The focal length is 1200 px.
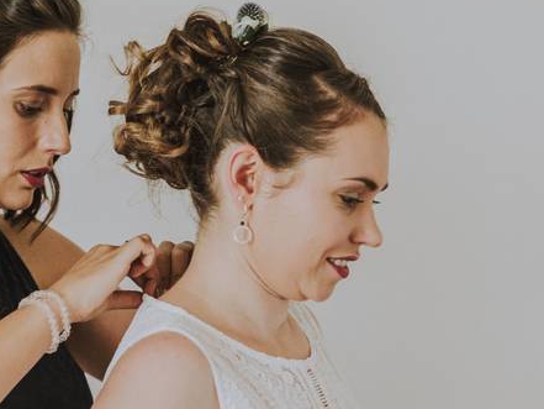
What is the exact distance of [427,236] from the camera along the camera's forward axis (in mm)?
2505

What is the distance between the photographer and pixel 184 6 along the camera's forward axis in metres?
2.43

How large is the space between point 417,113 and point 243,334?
1.20 metres

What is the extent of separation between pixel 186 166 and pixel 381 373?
3.74 feet

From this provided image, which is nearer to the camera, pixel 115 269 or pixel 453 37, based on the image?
pixel 115 269

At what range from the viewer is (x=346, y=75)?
1441mm

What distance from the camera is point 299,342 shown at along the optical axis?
5.09 ft

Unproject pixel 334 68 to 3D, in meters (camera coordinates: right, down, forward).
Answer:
(0.08, -0.16, 1.45)

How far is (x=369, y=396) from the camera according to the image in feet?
8.11

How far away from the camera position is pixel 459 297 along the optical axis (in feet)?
8.24

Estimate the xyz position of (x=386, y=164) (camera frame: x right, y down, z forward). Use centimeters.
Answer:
(14, -5, 143)

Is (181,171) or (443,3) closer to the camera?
(181,171)

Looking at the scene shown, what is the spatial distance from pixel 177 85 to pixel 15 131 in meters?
0.23

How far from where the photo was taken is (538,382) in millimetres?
2526

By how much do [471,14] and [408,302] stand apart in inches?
24.4

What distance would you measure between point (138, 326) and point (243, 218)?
0.59 ft

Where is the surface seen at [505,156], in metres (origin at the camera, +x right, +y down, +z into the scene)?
(0.49, -0.10, 2.54)

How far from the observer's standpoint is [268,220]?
140cm

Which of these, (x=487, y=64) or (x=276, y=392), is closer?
(x=276, y=392)

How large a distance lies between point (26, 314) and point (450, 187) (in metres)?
1.30

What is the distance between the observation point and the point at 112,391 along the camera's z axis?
1.23 metres
